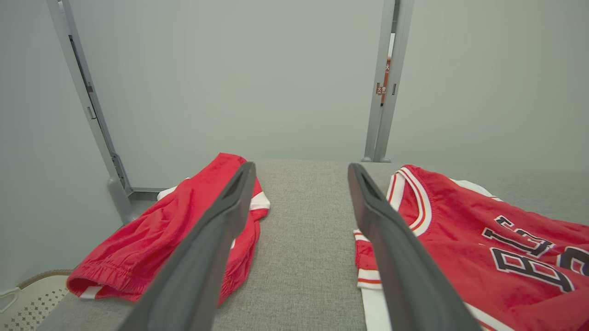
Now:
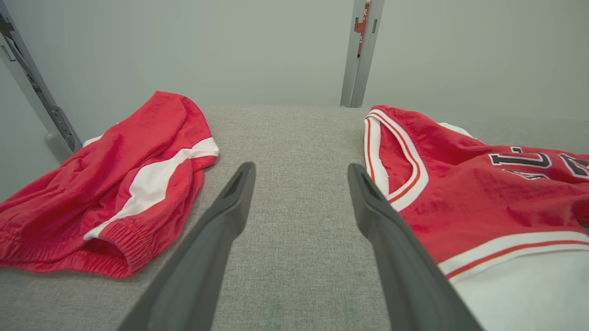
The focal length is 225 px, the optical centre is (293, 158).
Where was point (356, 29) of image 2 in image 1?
[377, 92]
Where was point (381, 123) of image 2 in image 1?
[405, 179]
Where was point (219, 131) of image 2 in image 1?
[266, 185]
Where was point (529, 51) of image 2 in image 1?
[544, 105]
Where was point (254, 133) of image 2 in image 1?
[295, 187]
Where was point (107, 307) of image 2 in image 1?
out of view
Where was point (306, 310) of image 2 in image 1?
out of view
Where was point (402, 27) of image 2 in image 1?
[419, 89]
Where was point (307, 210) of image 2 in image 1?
[348, 259]
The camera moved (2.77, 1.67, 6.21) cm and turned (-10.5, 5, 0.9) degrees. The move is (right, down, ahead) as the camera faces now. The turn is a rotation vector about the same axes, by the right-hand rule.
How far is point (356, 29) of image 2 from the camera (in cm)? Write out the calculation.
Same point in image 1: (377, 92)
Lens distortion: small
Without the rotation = (377, 92) rotated by (10.5, -5, -0.9) degrees = (359, 46)
Disparity in y = 46 − 29 = 17 px
Pixels from centre = 46 − 158 = -112 px
Depth = (focal length × move down − pixels from centre × move ahead) ÷ disparity = (225 × 1.67 − (-112) × 6.21) ÷ 17 = (375.75 − (-695.52)) ÷ 17 = 1071.27 ÷ 17 = 63.0 cm
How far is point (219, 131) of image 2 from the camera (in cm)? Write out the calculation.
Same point in image 1: (266, 185)
Lens distortion: small
Without the rotation = (266, 185) rotated by (10.5, -5, -0.9) degrees = (246, 144)
Disparity in x = 246 − 219 = 27 px
Pixels from centre = 246 − 293 = -47 px
Depth = (focal length × move right − pixels from centre × move ahead) ÷ disparity = (225 × 2.77 − (-47) × 6.21) ÷ 27 = (623.25 − (-291.87)) ÷ 27 = 915.12 ÷ 27 = 33.9 cm
